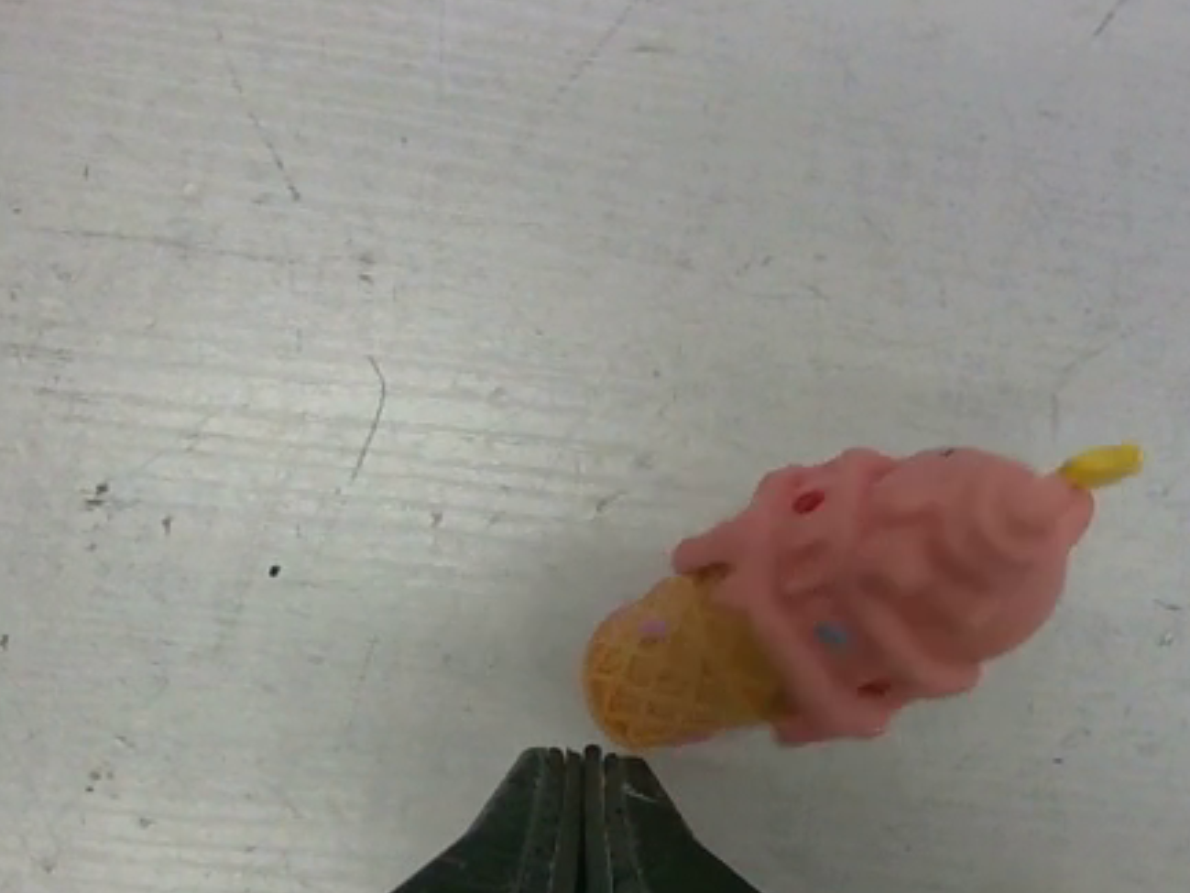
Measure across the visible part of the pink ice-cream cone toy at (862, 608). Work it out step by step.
Real size ≈ 3.7 cm
Edge pixels: (858, 451), (866, 734)
Size in pixels = √((866 - 858)² + (734 - 451)²) = 283 px
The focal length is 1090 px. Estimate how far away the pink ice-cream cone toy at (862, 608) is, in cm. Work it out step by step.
Distance = focal length × real size / size in pixels = 1090 × 3.7 / 283 = 14.3 cm
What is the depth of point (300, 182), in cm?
17.8
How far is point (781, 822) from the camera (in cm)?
18.3
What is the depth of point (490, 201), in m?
0.180
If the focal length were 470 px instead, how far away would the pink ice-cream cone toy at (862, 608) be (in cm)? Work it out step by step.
Distance = focal length × real size / size in pixels = 470 × 3.7 / 283 = 6.1 cm
